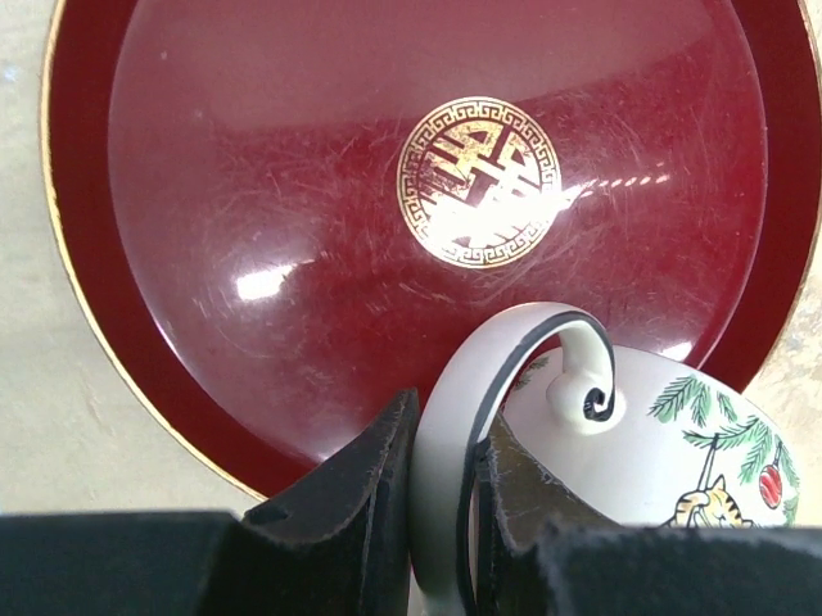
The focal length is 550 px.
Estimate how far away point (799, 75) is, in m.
0.237
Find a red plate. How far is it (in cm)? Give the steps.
Position in the image: (352, 172)
Edges: (64, 246), (809, 246)
Size in pixels = 809 - 64 = 745 px
Real size: about 30.0 cm
Depth = focal length * real size / size in pixels = 550 * 30.0 / 745 = 22.1 cm
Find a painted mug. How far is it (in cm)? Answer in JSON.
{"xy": [665, 452], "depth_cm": 14.2}
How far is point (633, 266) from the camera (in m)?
0.253
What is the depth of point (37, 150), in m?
0.198
